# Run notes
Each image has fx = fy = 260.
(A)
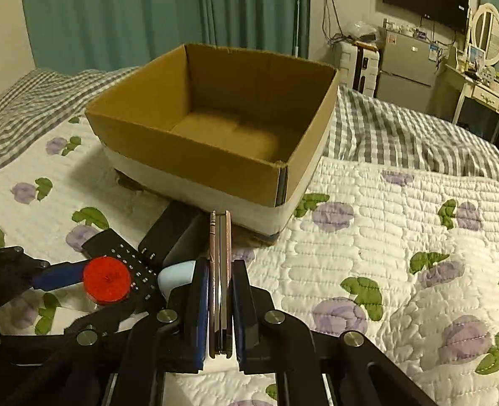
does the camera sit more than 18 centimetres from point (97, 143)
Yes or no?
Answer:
Yes
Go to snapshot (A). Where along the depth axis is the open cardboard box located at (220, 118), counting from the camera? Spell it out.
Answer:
Thirty-seven centimetres
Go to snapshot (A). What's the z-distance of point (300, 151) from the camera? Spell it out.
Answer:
Eighteen centimetres
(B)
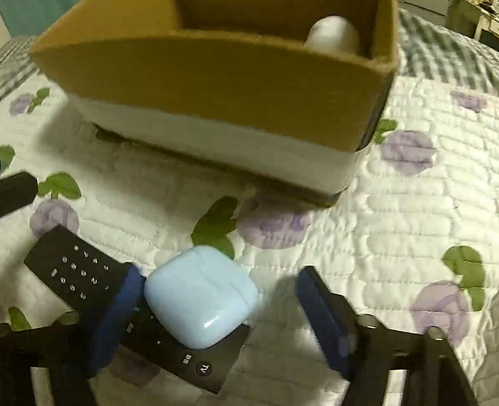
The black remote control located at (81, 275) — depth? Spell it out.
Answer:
Thirteen centimetres
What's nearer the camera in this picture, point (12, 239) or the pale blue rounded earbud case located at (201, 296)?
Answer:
The pale blue rounded earbud case located at (201, 296)
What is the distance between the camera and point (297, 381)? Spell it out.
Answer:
Eleven centimetres
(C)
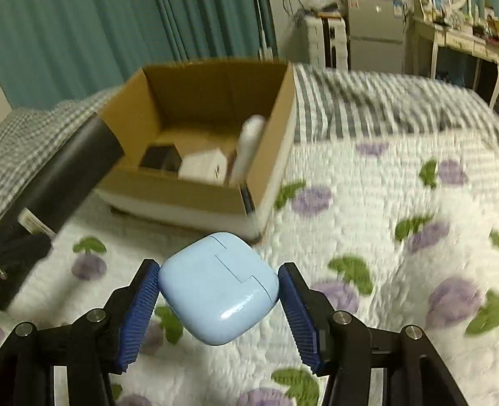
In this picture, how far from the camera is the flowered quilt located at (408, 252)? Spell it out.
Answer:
Twenty-one centimetres
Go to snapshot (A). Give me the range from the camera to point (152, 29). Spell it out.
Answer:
One hundred thirty centimetres
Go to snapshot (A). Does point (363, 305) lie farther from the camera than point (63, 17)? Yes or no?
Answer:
No
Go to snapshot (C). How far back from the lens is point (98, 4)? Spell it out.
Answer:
One hundred one centimetres
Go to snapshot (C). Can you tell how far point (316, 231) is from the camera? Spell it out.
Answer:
Twenty-six centimetres
